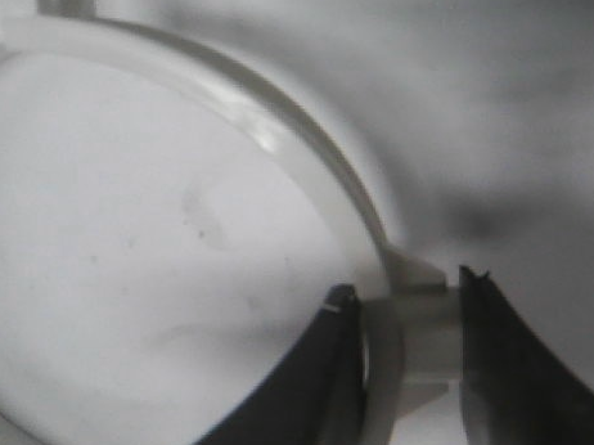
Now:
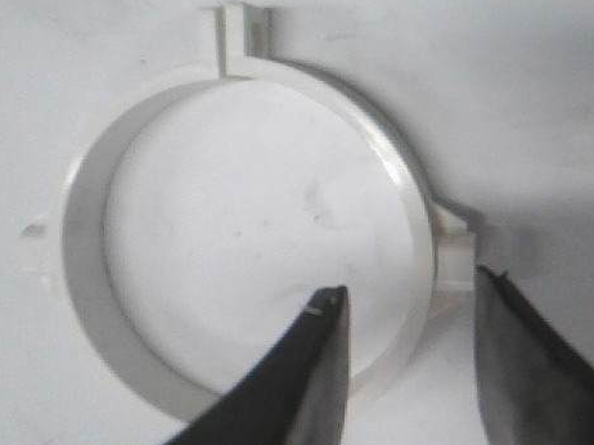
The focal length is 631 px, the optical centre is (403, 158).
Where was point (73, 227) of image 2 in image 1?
out of view
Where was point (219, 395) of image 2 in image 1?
out of view
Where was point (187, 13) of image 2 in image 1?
out of view
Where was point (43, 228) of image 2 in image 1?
out of view
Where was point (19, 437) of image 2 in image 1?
out of view
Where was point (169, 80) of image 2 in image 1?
out of view
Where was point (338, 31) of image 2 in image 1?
out of view
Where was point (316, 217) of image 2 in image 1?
[201, 235]
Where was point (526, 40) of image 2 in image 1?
out of view
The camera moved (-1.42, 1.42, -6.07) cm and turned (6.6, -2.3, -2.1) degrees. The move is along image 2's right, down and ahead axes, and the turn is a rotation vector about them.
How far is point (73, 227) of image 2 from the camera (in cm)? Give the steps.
Match in image 1: out of view, so can't triangulate
Depth by eye ≈ 20.5 cm
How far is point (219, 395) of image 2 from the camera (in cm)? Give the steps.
Match in image 1: out of view, so can't triangulate
Depth by eye ≈ 22.0 cm
